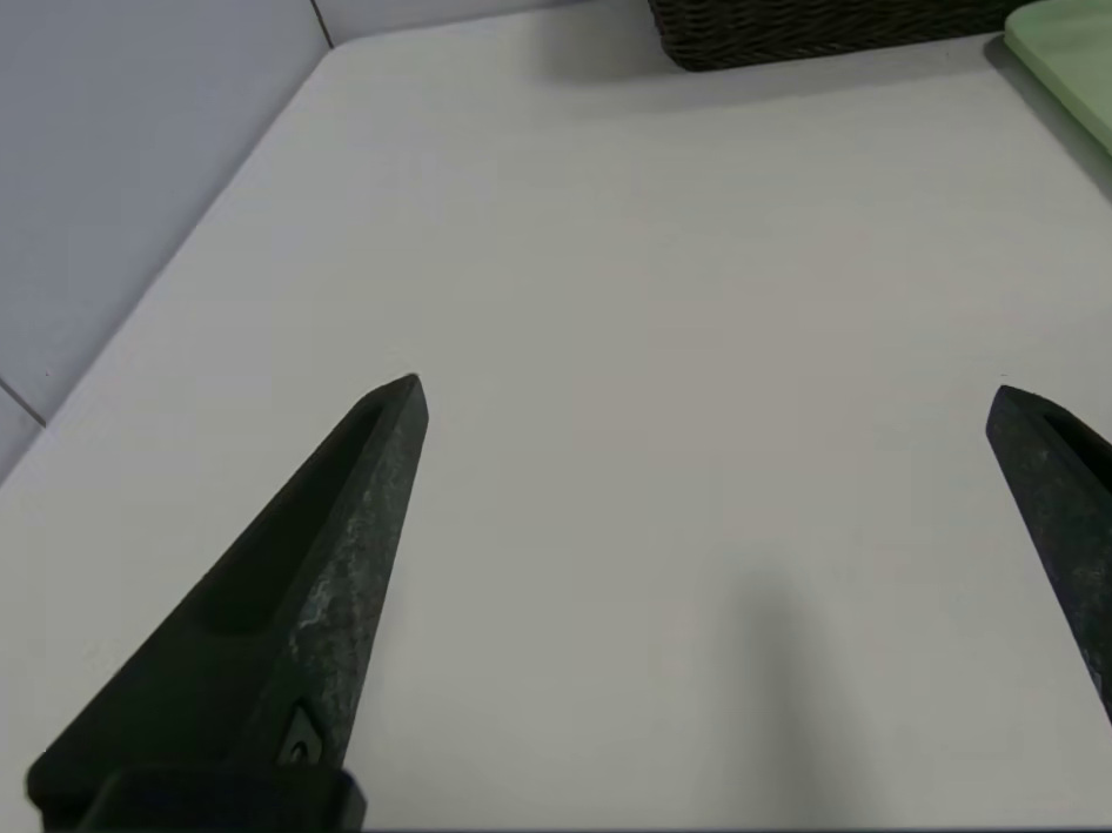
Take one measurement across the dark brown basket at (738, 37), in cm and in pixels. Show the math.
Actual span ≈ 16.9 cm
Edges: (661, 35), (964, 35)
Apparent span = 964 - 661 = 303 px
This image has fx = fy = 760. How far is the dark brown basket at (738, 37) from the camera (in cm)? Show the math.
Distance = focal length × actual span / apparent span = 760 × 16.9 / 303 = 42.4 cm
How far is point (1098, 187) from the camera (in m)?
0.304
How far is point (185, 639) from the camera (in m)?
0.071
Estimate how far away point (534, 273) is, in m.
0.317
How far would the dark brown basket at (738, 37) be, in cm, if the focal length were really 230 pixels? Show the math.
Distance = focal length × actual span / apparent span = 230 × 16.9 / 303 = 12.8 cm
